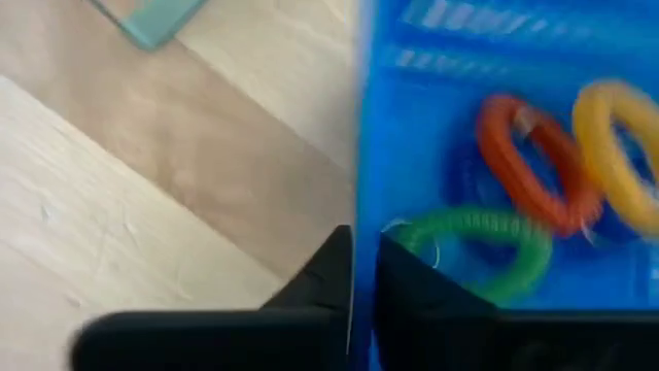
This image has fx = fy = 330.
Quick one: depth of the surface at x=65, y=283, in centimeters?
11.8 centimeters
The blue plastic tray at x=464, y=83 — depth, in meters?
0.132 meters
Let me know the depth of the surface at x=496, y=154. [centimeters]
11.8 centimeters
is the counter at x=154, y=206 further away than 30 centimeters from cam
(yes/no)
no
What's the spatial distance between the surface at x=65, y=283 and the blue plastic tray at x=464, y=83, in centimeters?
16.7 centimeters
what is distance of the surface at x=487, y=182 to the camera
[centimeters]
13.1 centimeters
